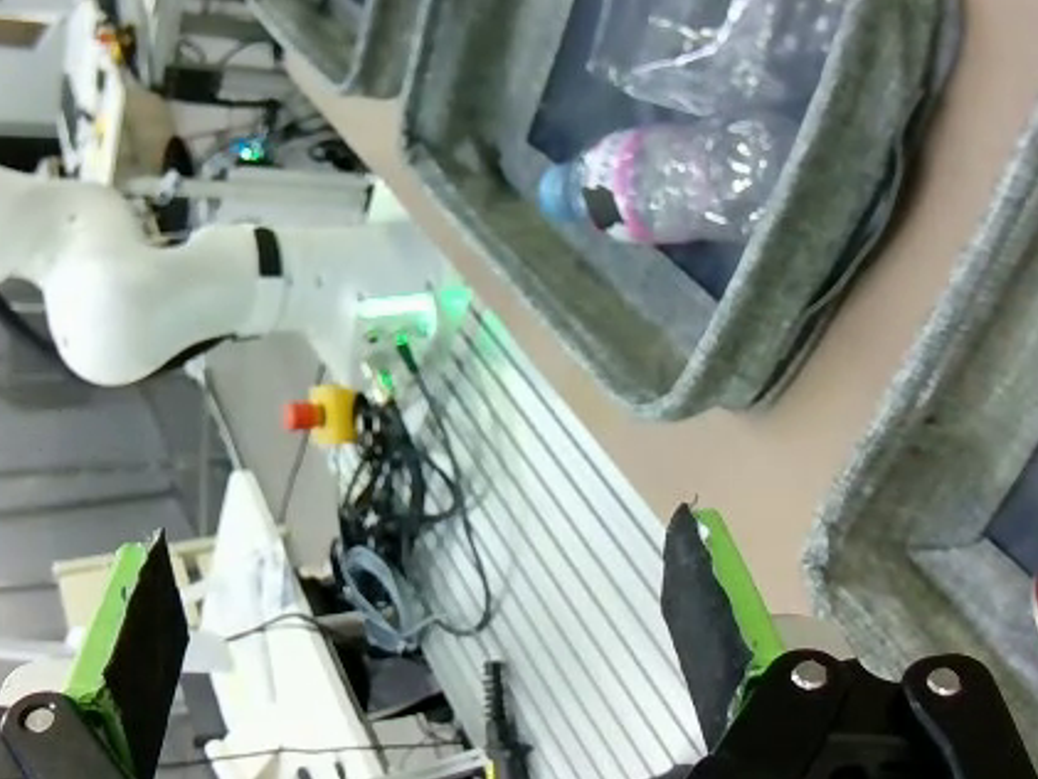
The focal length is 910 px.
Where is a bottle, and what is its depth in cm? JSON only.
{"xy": [662, 181], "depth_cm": 39.8}
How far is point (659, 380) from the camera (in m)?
0.399
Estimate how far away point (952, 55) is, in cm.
30.4
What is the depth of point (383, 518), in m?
1.016
